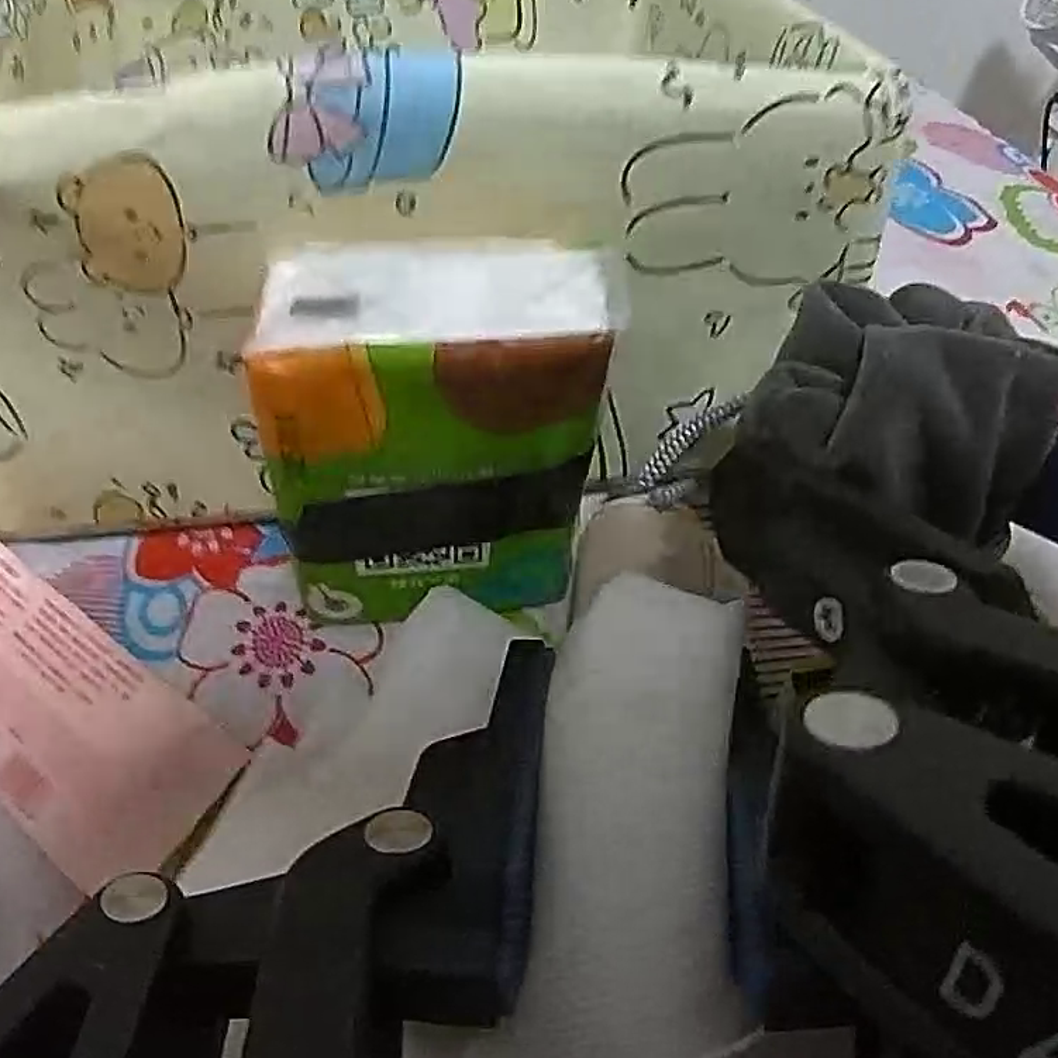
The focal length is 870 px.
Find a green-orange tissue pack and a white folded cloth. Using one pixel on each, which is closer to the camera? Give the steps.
Green-orange tissue pack: pixel (437, 434), depth ≈ 12.4 cm
White folded cloth: pixel (627, 800), depth ≈ 8.9 cm
Comparison: 8.9 < 12.4
Answer: white folded cloth
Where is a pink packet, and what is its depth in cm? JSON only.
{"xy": [50, 702], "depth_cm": 12.5}
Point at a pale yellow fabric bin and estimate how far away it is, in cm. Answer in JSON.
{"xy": [359, 166], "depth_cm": 12.0}
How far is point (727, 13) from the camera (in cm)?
19.9
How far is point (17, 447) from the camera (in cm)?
13.8
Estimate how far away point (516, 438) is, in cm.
13.0
